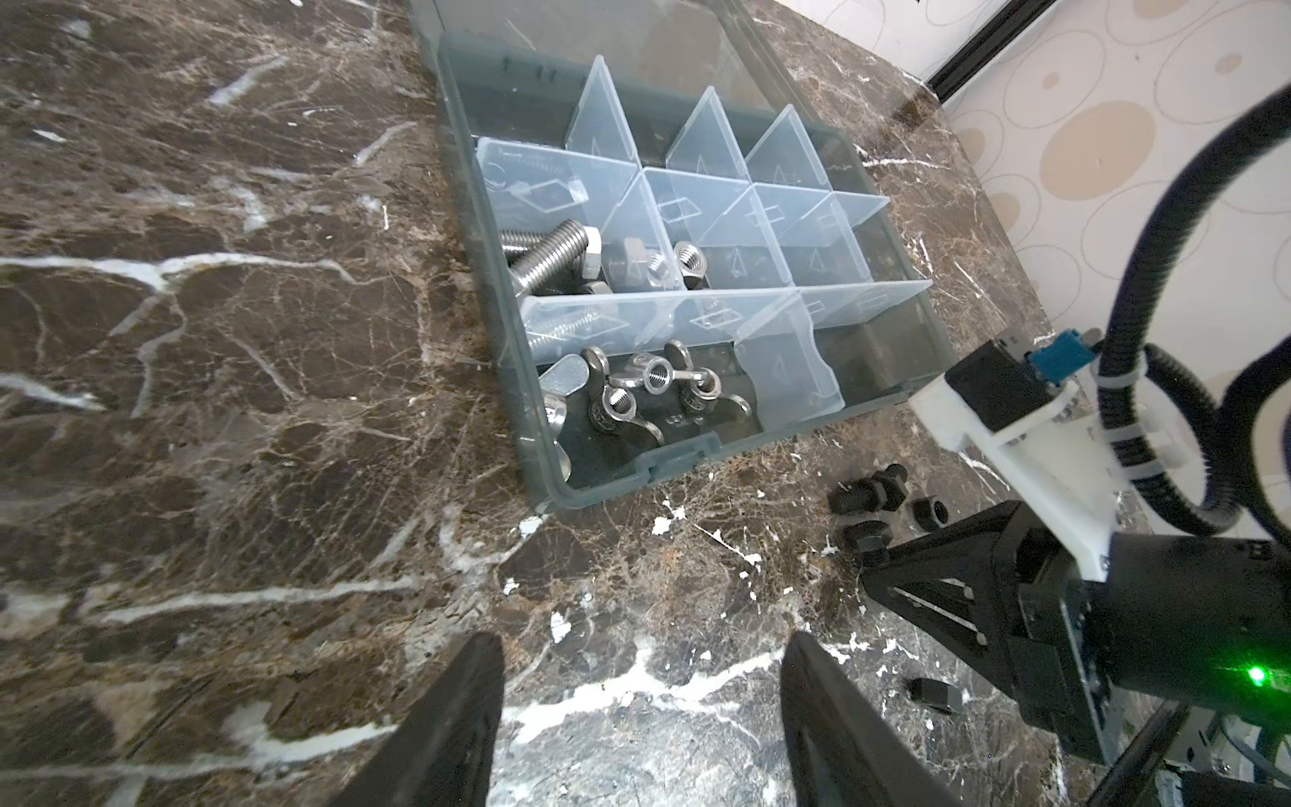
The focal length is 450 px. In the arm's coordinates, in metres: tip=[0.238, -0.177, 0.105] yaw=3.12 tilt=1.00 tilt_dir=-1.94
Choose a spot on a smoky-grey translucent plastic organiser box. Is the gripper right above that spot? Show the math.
Smoky-grey translucent plastic organiser box: at (809, 237)
Spot straight below the gripper: (522, 645)
Error right in the image ≈ 0.158 m
Error up in the image ≈ 0.228 m
Image right, in the arm's axes = (cos(yaw), sin(yaw)) = (cos(3.12), sin(3.12)) = (-1.000, 0.022)
Image up, in the arm's axes = (-sin(yaw), cos(yaw)) = (-0.022, -1.000)
Move = error right × image right + error up × image up = 0.158 × (-1.000, 0.022) + 0.228 × (-0.022, -1.000) = (-0.163, -0.225) m
Goal = tip + move = (0.238, -0.177) + (-0.163, -0.225) = (0.075, -0.402) m
Length of the move = √((-0.163)² + (-0.225)²) = 0.278 m
Lined up (within 0.02 m)? 0.278 ≥ 0.02, so no
